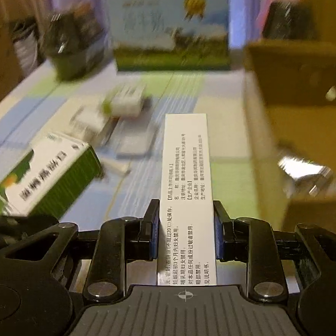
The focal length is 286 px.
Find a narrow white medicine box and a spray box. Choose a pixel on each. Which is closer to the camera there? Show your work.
Narrow white medicine box: at (185, 164), depth ≈ 13.9 cm
Spray box: at (49, 176), depth ≈ 19.2 cm
Comparison: 13.9 < 19.2
Closer: narrow white medicine box
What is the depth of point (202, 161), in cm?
14.0
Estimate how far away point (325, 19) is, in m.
0.669
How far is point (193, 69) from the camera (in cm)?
64.3
